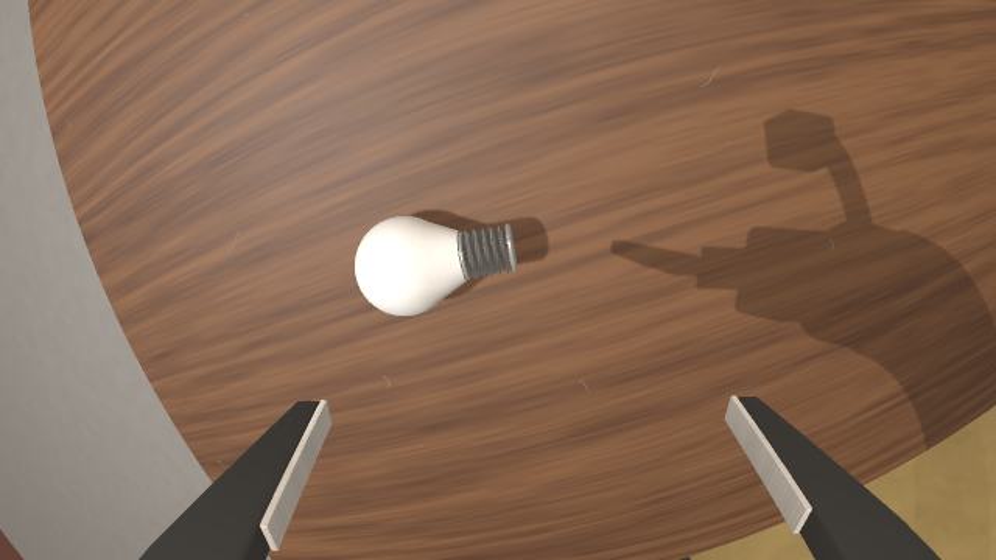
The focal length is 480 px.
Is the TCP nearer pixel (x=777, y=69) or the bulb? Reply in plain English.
The bulb is closer.

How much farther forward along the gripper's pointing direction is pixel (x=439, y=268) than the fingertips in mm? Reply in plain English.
Around 137 millimetres to go.

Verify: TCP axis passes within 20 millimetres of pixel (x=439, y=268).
no

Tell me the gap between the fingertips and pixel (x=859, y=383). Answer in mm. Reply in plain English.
336 millimetres in a straight line.

